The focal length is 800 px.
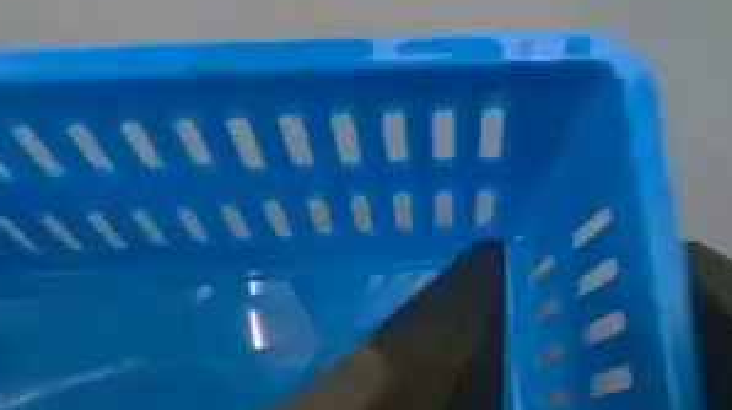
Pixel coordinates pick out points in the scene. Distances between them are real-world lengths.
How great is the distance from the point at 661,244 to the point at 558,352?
0.127 ft

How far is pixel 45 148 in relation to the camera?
114 millimetres

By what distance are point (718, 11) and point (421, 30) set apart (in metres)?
0.07

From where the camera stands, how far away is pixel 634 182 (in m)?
0.09

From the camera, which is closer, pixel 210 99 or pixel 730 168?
pixel 210 99

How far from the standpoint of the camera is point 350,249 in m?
0.14

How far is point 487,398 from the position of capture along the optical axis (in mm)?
83

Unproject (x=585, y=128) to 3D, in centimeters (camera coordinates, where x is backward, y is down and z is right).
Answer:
(-10.3, -1.0, 2.9)

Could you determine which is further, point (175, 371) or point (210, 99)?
point (175, 371)

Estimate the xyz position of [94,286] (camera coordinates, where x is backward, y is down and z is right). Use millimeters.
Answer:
(-151, 14, -46)

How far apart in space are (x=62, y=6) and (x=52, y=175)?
6.9 centimetres

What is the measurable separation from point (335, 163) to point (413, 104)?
1.9cm

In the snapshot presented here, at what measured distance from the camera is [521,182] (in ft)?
0.40

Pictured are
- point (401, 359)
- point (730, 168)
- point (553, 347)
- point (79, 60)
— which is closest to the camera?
point (401, 359)

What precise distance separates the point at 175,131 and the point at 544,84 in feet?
0.16

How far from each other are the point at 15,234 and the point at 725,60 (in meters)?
0.14

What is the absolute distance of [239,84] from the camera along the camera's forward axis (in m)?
0.10

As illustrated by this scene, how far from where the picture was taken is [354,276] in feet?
0.49

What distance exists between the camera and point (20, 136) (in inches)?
4.36

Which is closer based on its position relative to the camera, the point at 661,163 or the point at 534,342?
the point at 661,163

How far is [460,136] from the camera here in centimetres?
11.1

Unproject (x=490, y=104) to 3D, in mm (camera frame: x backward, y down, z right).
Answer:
(-103, -13, 16)

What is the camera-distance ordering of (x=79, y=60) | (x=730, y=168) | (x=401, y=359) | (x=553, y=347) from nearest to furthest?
(x=401, y=359)
(x=79, y=60)
(x=553, y=347)
(x=730, y=168)
